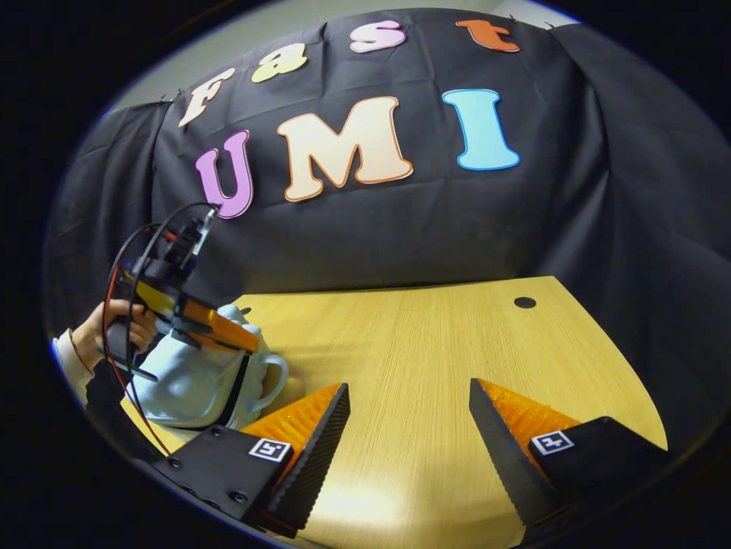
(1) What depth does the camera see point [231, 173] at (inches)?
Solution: 26.5 inches.
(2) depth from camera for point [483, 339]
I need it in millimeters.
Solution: 425 millimeters.
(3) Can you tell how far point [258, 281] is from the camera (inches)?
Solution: 33.2 inches.
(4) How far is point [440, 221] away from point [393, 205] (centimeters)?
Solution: 13.3 centimeters.
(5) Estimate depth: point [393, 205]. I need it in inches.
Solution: 24.5 inches.
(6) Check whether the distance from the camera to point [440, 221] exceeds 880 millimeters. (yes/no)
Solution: No.
